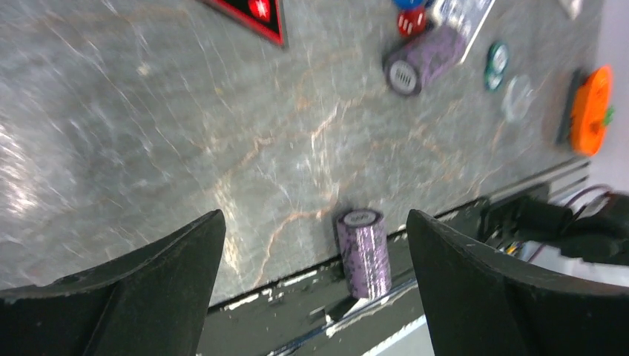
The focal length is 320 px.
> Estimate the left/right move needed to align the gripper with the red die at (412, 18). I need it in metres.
Right 0.083 metres.
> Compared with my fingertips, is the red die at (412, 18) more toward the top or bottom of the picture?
Top.
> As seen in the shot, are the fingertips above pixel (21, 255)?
Yes.
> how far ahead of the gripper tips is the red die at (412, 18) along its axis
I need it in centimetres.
20.1 centimetres.
